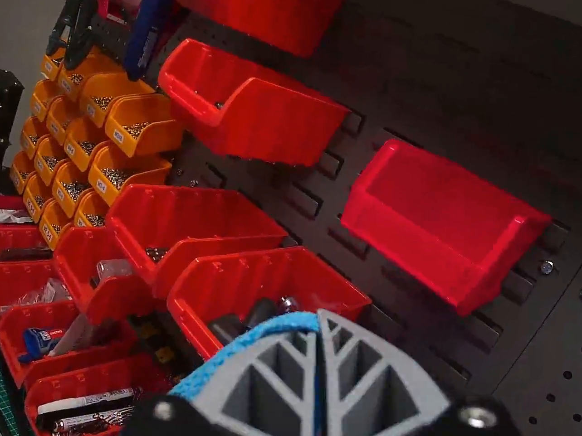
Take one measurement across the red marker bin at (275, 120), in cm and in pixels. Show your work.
Physical size: about 17.3 cm
Edge pixels: (158, 77), (327, 144)
Size in the image = sqrt((327 - 158)^2 + (144 - 77)^2) = 182 px
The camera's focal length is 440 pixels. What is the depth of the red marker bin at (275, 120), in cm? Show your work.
Depth = focal length * physical size / size in the image = 440 * 17.3 / 182 = 41.8 cm
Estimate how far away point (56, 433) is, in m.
0.463
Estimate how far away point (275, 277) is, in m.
0.444
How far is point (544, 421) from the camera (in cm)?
33.7
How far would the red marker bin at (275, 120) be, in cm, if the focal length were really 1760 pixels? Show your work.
Depth = focal length * physical size / size in the image = 1760 * 17.3 / 182 = 167.3 cm
